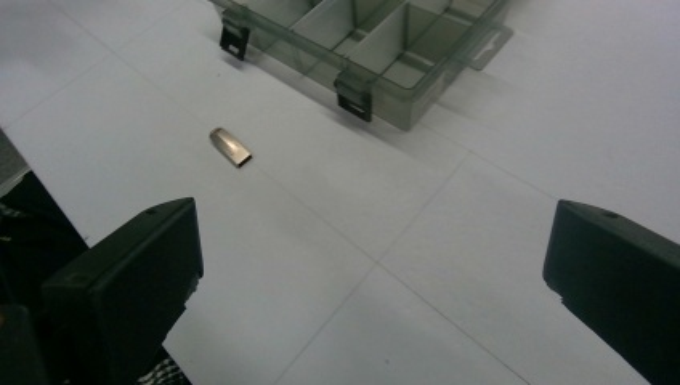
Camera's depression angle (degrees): 62
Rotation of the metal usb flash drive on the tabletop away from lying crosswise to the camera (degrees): 46
